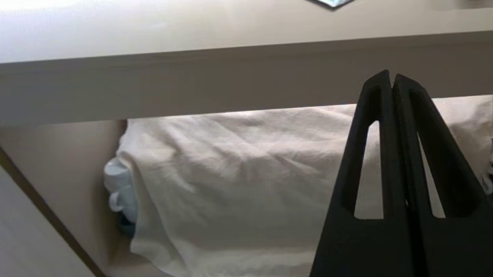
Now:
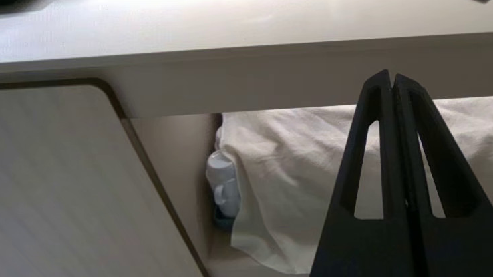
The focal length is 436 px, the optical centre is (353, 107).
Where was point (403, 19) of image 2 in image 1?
[245, 28]
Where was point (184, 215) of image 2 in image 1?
[71, 222]
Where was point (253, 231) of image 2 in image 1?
[154, 237]
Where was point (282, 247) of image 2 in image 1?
[181, 254]
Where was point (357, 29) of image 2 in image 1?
[196, 38]
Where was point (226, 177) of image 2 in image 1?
[122, 183]
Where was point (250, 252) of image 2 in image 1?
[151, 258]
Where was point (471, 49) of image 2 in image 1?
[309, 57]
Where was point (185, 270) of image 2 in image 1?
out of view
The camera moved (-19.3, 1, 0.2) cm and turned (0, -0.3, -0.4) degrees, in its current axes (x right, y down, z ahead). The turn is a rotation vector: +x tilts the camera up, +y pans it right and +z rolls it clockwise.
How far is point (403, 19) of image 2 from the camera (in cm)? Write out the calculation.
Same point in image 1: (245, 28)
Lens distortion: small
With the camera's turn undone = (245, 28) rotated by (0, 0.3, 0.4) degrees = (248, 27)
Disparity in x = 248 - 403 = -155 px
Pixels from centre = 248 - 353 = -105 px
Depth = (focal length * move right - pixels from centre * move ahead) / disparity = (436 * (-19.3) - (-105) * 0.2) / (-155) = (-8414.8 - (-21)) / (-155) = -8393.8 / (-155) = 54.2 cm
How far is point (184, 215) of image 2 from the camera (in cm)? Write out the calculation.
Same point in image 1: (71, 222)
Lens distortion: small
With the camera's turn undone = (71, 222) rotated by (0, 0.3, 0.4) degrees = (73, 220)
Disparity in x = 73 - 184 = -111 px
Pixels from centre = 73 - 353 = -280 px
Depth = (focal length * move right - pixels from centre * move ahead) / disparity = (436 * (-19.3) - (-280) * 0.2) / (-111) = (-8414.8 - (-56)) / (-111) = -8358.8 / (-111) = 75.3 cm
